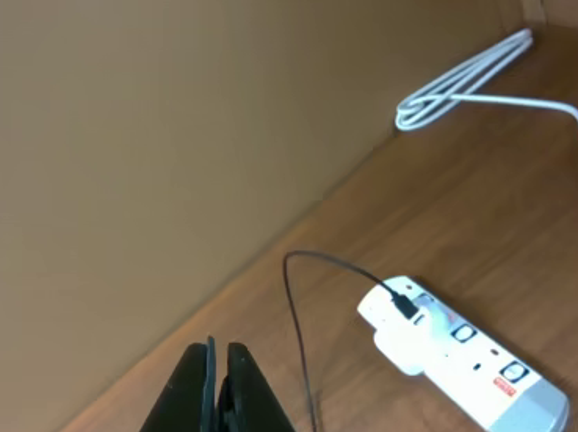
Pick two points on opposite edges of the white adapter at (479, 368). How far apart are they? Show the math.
Physical size ~ 6.5 cm
Edges: (455, 402), (498, 344)
Size in the image = sqrt((498 - 455)**2 + (402 - 344)**2) = 72 px
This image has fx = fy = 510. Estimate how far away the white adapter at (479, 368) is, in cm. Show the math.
Depth = focal length * physical size / size in the image = 510 * 6.5 / 72 = 46.0 cm
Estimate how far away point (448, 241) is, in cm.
57.4
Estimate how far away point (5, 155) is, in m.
0.548
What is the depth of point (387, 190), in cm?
67.6
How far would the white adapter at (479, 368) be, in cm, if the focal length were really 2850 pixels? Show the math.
Depth = focal length * physical size / size in the image = 2850 * 6.5 / 72 = 257.3 cm
